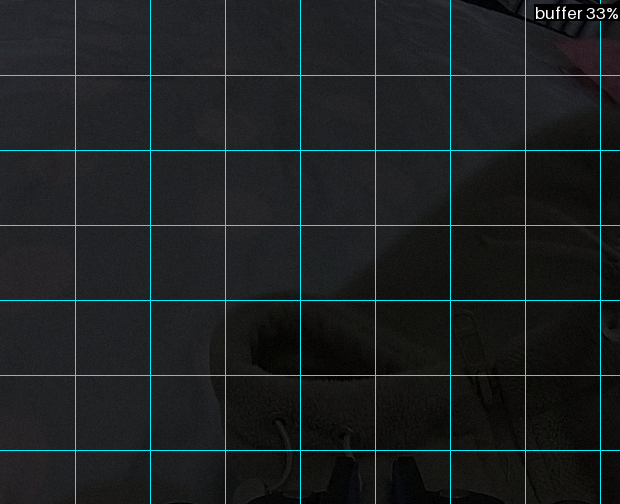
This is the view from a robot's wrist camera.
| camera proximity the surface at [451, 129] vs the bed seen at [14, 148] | The bed seen at [14, 148] |
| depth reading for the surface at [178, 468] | 30 cm |
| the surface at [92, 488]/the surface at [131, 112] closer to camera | The surface at [92, 488] |
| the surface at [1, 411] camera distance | 29 cm |
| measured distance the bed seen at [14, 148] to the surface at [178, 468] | 37 cm |
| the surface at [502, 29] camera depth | 122 cm |
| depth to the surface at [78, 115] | 54 cm |
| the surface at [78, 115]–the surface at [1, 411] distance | 35 cm |
